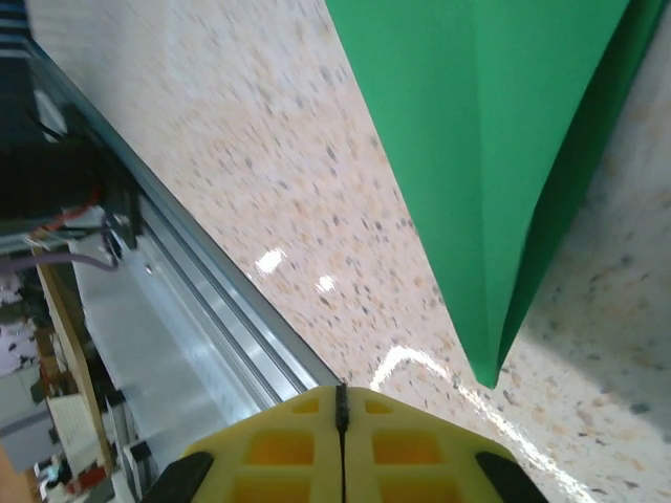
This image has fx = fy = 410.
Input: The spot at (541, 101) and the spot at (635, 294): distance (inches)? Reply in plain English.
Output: Straight-line distance, the spot at (541, 101) to the spot at (635, 294): 2 in.
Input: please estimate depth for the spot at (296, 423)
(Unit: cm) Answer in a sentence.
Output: In this image, the depth of the spot at (296, 423) is roughly 7 cm.
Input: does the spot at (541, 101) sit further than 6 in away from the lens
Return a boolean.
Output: False
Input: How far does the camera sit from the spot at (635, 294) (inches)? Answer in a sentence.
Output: The depth of the spot at (635, 294) is 3 in.
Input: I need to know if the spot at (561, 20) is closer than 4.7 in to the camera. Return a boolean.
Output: True
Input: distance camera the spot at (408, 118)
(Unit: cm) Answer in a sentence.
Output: The z-distance from the camera to the spot at (408, 118) is 11 cm.
